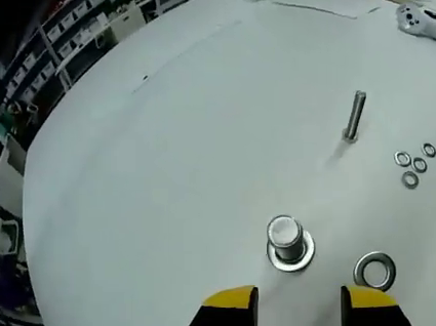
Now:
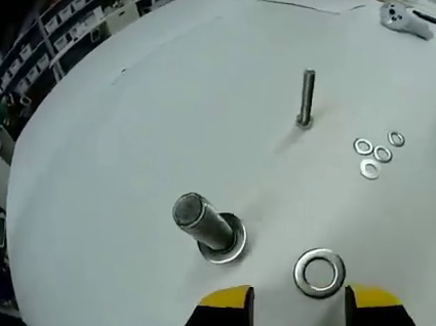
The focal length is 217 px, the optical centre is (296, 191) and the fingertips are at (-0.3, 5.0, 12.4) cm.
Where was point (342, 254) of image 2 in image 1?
[392, 257]
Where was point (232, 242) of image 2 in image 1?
[301, 252]
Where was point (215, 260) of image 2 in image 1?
[284, 268]
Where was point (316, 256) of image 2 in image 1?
[373, 259]
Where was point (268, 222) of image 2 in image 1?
[324, 231]
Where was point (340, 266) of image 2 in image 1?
[391, 266]
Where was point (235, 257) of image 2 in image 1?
[303, 265]
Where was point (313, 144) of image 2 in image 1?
[359, 157]
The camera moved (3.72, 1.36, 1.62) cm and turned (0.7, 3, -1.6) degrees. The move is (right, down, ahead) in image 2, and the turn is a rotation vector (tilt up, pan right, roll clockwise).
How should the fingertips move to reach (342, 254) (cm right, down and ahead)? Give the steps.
Match in image 1: (392, 257)
Lens distortion: too large to triangulate
Estimated depth ≈ 15.2 cm
Right of the camera ≈ 3.4 cm
Down from the camera ≈ 4.7 cm
From the fingertips = (right, down, depth) - fingertips = (3.4, 4.7, 15.2) - (-0.3, 5.0, 12.4) = (3.7, -0.3, 2.8) cm
Is that point where the fingertips would close? no
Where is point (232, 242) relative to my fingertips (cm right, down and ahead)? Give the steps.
Match in image 1: (301, 252)
Lens distortion: small
Corrected for the turn = (301, 252) rotated by (-0.7, -3, 1.6) degrees = (288, 255)
Parallax in x = 288 - 232 = 56 px
Pixels from centre = 288 - 296 = -8 px
Depth = (focal length × move right - pixels from centre × move ahead) / parallax = (217 × 3.72 - (-8) × 1.62) / 56 = (807.24 - (-12.96)) / 56 = 820.2 / 56 = 14.6 cm
Right of the camera ≈ -4.5 cm
Down from the camera ≈ 3.6 cm
From the fingertips = (right, down, depth) - fingertips = (-4.5, 3.6, 14.6) - (-0.3, 5.0, 12.4) = (-4.2, -1.4, 2.2) cm
Is that point where the fingertips would close? no
